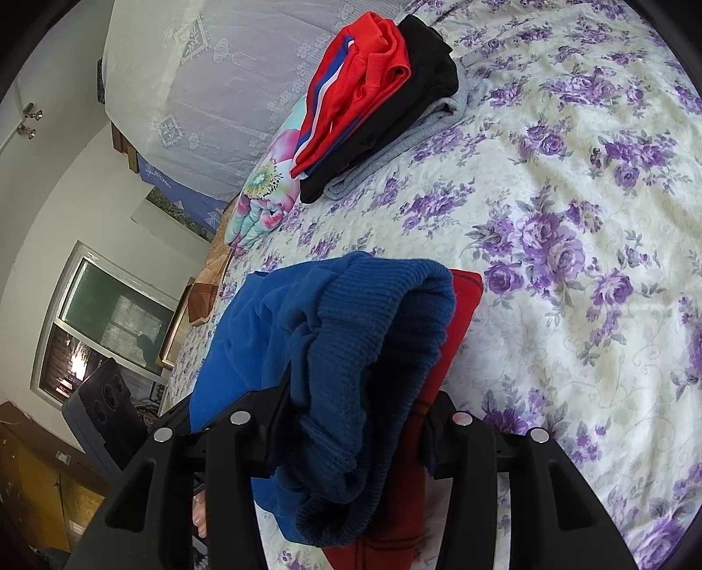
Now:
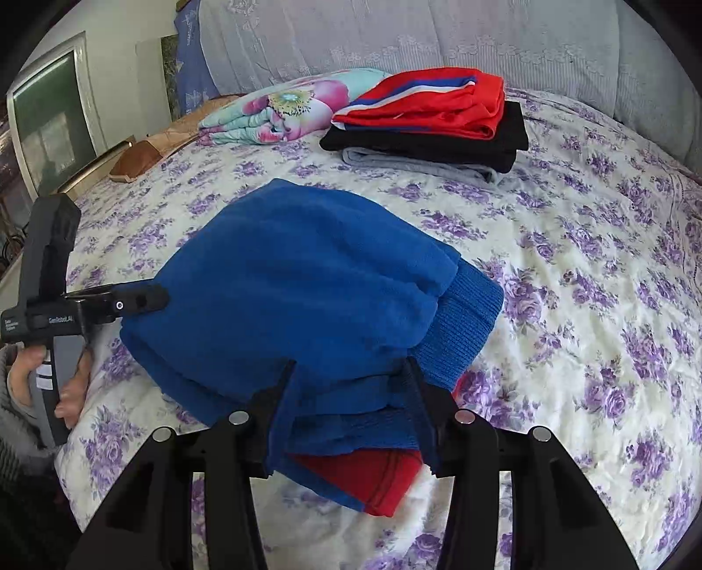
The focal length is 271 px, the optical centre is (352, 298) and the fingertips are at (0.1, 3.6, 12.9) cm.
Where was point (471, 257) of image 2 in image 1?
[465, 231]
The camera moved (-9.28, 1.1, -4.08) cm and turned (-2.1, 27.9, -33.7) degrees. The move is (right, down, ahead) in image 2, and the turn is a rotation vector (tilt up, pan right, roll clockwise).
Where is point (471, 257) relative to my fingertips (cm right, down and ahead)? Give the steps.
In image 1: (465, 231)
Lens distortion: small
With the camera's turn undone = (465, 231) rotated by (2.1, -27.9, 33.7) degrees = (353, 259)
Disparity in x = 353 - 471 = -118 px
Pixels from centre = 353 - 352 = 1 px
Depth = (focal length * move right - pixels from centre * move ahead) / disparity = (271 * (-9.28) - 1 * (-4.08)) / (-118) = (-2514.88 - (-4.08)) / (-118) = -2510.8 / (-118) = 21.3 cm
Right of the camera ~ 10.1 cm
Down from the camera ~ -3.5 cm
Offset = (right, down, depth) - fingertips = (10.1, -3.5, 21.3) - (0.1, 3.6, 12.9) = (10.0, -7.1, 8.4) cm
Between the fingers? no
